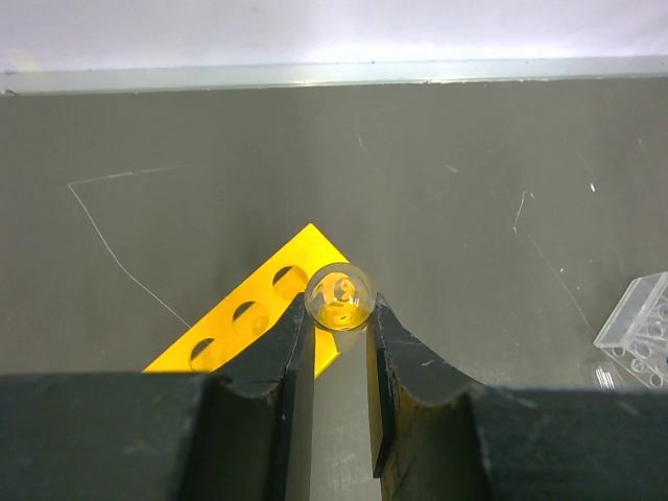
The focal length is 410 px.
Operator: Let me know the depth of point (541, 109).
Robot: About 39.9 centimetres.
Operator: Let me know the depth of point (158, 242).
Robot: About 33.6 centimetres.
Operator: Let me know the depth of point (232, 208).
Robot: About 34.9 centimetres.
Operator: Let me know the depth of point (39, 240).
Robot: About 32.9 centimetres.
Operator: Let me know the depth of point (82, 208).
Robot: About 33.9 centimetres.
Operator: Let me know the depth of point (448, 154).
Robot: About 37.8 centimetres.
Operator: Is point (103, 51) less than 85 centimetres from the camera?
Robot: yes
